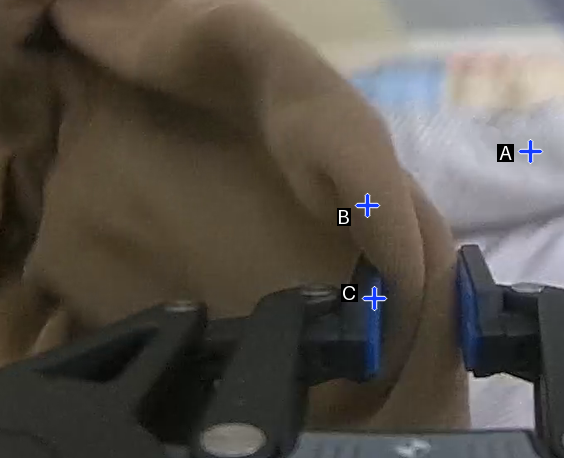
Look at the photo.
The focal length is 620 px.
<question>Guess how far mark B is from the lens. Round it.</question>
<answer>12cm</answer>
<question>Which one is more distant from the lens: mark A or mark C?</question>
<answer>mark A</answer>
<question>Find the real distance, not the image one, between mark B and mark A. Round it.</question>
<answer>38cm</answer>
